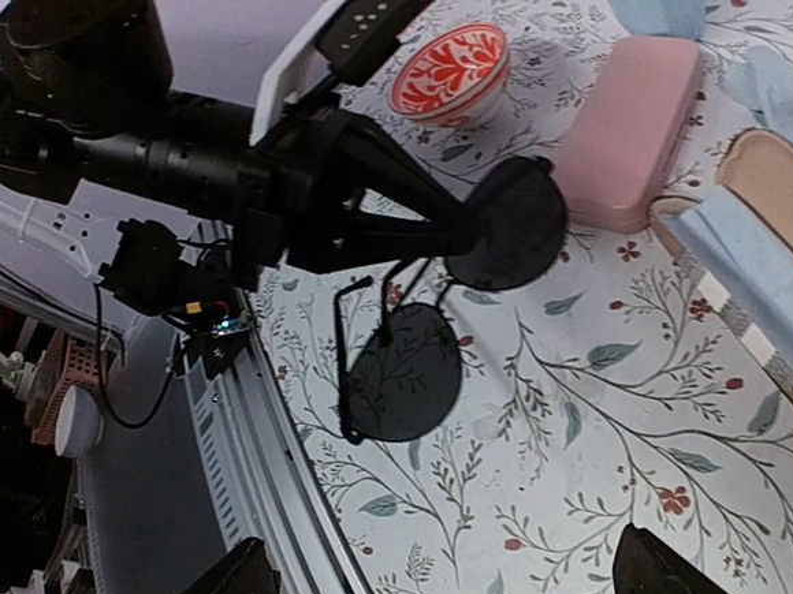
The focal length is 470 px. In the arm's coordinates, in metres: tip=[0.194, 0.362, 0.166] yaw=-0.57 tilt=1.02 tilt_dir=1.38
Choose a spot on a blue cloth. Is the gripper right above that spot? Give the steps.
Blue cloth: at (770, 85)
Where the gripper would land: (606, 541)
Error right in the picture ≈ 0.166 m
Error up in the picture ≈ 0.224 m
Picture right, in the arm's axes = (cos(yaw), sin(yaw)) = (cos(-0.57), sin(-0.57)) = (0.842, -0.540)
Picture up, in the arm's axes = (-sin(yaw), cos(yaw)) = (0.540, 0.842)
Move = error right × picture right + error up × picture up = 0.166 × (0.842, -0.540) + 0.224 × (0.540, 0.842) = (0.261, 0.099) m
Target = tip + move = (0.194, 0.362) + (0.261, 0.099) = (0.455, 0.461) m
Distance to move = √(0.261² + 0.099²) = 0.279 m
Lined up (within 0.02 m)? 0.279 ≥ 0.02, so no
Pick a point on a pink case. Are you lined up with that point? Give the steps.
Pink case: at (615, 160)
Where the gripper would land: (606, 541)
Error right in the picture ≈ 0.052 m
Error up in the picture ≈ 0.209 m
Picture right, in the arm's axes = (cos(yaw), sin(yaw)) = (cos(-0.57), sin(-0.57)) = (0.842, -0.540)
Picture up, in the arm's axes = (-sin(yaw), cos(yaw)) = (0.540, 0.842)
Move = error right × picture right + error up × picture up = 0.052 × (0.842, -0.540) + 0.209 × (0.540, 0.842) = (0.157, 0.148) m
Target = tip + move = (0.194, 0.362) + (0.157, 0.148) = (0.351, 0.510) m
Distance to move = √(0.157² + 0.148²) = 0.216 m
Lined up (within 0.02 m)? 0.216 ≥ 0.02, so no
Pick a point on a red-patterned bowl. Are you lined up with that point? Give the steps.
Red-patterned bowl: at (454, 74)
Where the gripper would land: (606, 541)
Error right in the picture ≈ -0.054 m
Error up in the picture ≈ 0.390 m
Picture right, in the arm's axes = (cos(yaw), sin(yaw)) = (cos(-0.57), sin(-0.57)) = (0.842, -0.540)
Picture up, in the arm's axes = (-sin(yaw), cos(yaw)) = (0.540, 0.842)
Move = error right × picture right + error up × picture up = -0.054 × (0.842, -0.540) + 0.390 × (0.540, 0.842) = (0.165, 0.358) m
Target = tip + move = (0.194, 0.362) + (0.165, 0.358) = (0.359, 0.720) m
Distance to move = √(0.165² + 0.358²) = 0.394 m
Lined up (within 0.02 m)? 0.394 ≥ 0.02, so no
